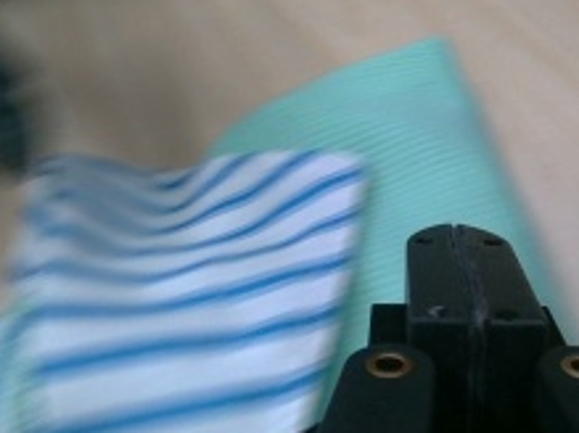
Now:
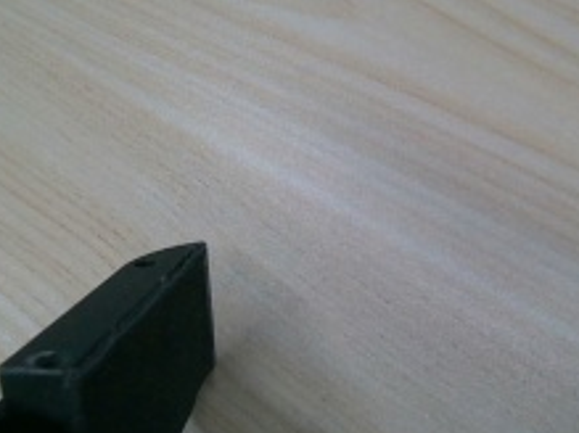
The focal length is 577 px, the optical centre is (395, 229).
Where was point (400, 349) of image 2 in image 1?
out of view
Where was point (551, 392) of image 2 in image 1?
out of view
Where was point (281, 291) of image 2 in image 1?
out of view
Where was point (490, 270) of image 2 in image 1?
out of view
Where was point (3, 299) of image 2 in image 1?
out of view
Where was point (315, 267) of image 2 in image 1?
out of view
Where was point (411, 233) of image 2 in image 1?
out of view
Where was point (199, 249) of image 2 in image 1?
on the gripper
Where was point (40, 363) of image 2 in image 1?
on the gripper
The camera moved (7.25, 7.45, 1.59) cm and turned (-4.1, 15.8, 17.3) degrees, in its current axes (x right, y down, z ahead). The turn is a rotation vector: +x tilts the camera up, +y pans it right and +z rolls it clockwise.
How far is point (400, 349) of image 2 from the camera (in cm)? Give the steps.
Match in image 1: out of view, so can't triangulate
Depth: about 10.2 cm
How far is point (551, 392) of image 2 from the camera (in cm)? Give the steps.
Match in image 1: out of view, so can't triangulate
Depth: about 9.9 cm
